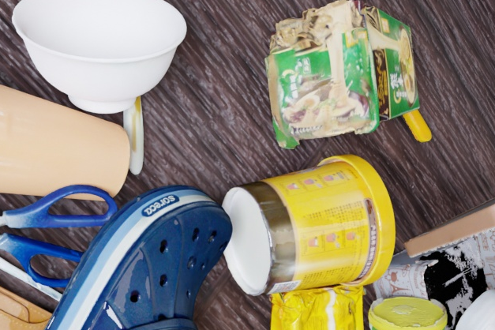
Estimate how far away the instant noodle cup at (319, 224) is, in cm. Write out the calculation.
Endpoints: (223, 207), (393, 208)
Real size ≈ 14.7 cm
Size in the image = sqrt((393 - 223)^2 + (208 - 207)^2) = 170 px
Focal length ≈ 720 px
Distance from the camera = focal length * real size / size in the image = 720 * 14.7 / 170 = 62.3 cm
